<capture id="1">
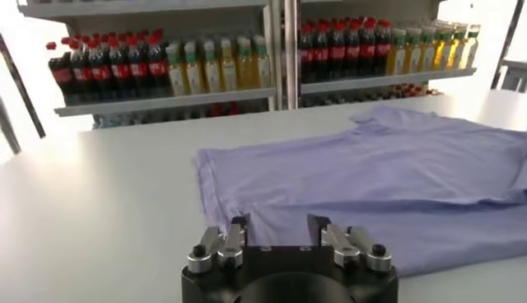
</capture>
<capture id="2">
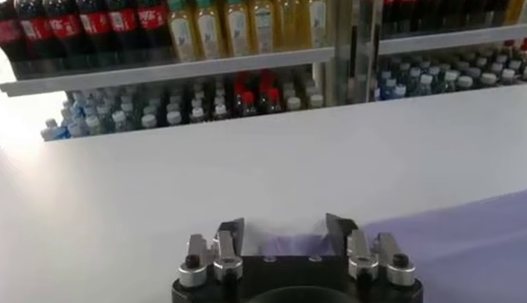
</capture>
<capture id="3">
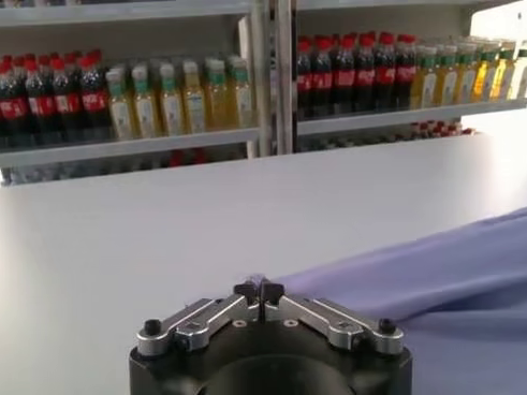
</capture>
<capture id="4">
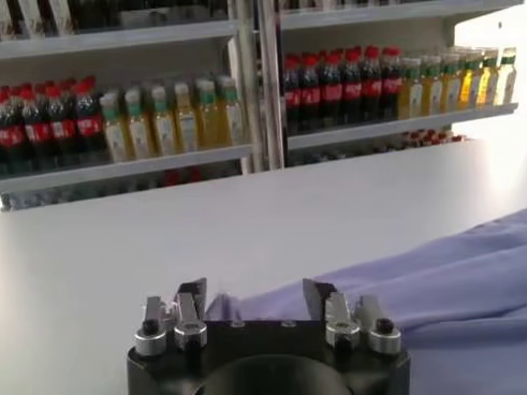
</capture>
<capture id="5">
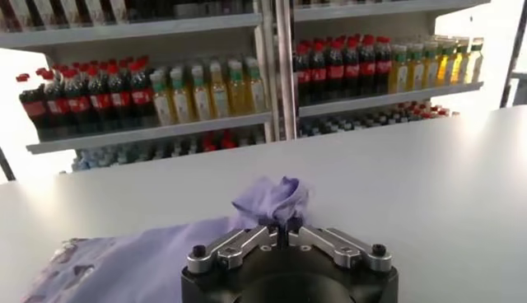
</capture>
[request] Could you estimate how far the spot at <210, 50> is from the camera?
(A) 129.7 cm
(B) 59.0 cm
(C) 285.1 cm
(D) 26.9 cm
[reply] A
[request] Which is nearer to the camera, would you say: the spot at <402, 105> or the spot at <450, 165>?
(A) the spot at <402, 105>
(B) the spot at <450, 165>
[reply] B
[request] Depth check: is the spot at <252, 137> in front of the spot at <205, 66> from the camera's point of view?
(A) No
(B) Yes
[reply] A
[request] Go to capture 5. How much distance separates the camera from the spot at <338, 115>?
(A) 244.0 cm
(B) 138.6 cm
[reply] B
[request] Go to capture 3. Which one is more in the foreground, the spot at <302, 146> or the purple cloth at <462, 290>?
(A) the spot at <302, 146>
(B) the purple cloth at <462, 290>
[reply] B
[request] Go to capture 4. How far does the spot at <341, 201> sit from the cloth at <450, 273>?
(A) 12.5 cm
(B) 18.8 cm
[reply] B
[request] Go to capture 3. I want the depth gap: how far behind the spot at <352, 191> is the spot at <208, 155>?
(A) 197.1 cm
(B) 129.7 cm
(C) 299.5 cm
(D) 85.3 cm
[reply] D
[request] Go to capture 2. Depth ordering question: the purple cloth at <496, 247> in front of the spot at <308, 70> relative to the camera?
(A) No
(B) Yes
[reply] B
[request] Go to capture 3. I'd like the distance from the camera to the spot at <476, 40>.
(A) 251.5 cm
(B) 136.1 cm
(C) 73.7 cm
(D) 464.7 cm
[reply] B
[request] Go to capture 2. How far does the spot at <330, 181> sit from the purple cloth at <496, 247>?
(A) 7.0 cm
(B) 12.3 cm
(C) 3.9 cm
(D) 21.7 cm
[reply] B
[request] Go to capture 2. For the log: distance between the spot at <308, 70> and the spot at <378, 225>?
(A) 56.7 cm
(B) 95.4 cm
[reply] B
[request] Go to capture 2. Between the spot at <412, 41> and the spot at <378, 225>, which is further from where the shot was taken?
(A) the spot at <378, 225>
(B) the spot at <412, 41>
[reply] B
